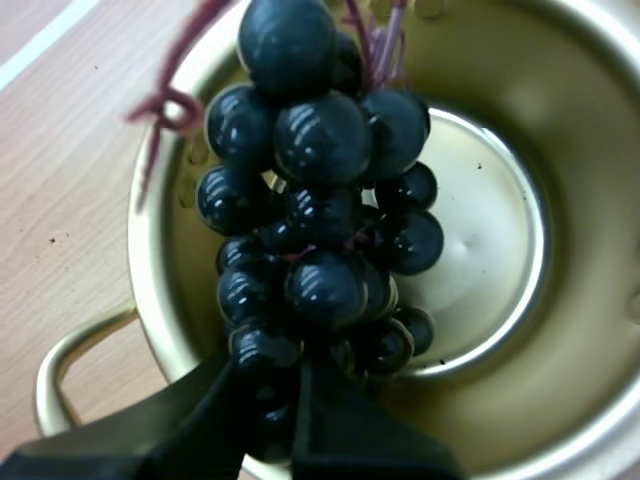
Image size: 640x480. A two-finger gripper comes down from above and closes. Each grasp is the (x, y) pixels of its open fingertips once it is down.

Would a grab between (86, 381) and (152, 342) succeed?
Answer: Yes

